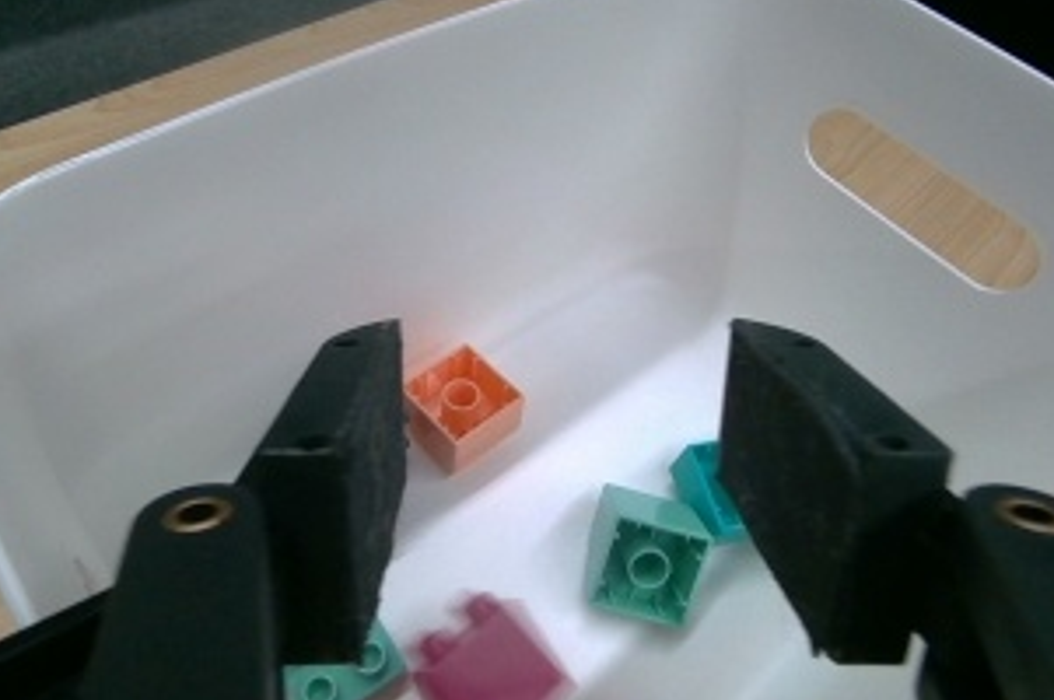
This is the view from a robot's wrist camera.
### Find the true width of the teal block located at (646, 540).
To fit around the teal block located at (646, 540), the fingers should spread 35mm.

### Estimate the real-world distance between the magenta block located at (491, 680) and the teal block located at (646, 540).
Between the magenta block located at (491, 680) and the teal block located at (646, 540), the distance is 63mm.

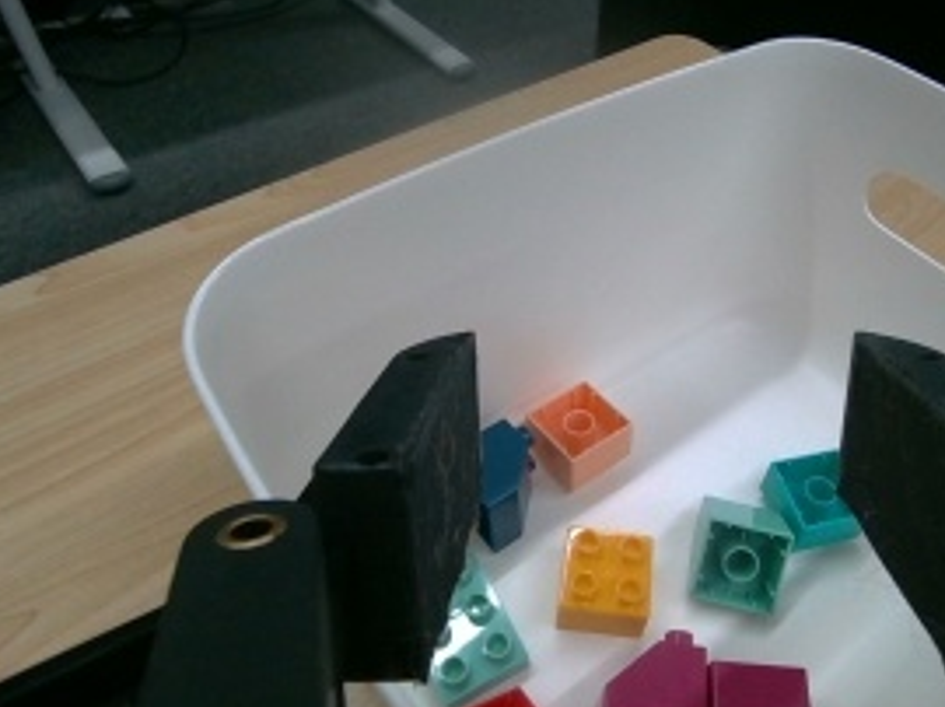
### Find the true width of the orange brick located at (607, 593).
To fit around the orange brick located at (607, 593), the fingers should spread 31mm.

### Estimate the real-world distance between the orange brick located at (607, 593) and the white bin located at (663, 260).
Between the orange brick located at (607, 593) and the white bin located at (663, 260), the distance is 138mm.

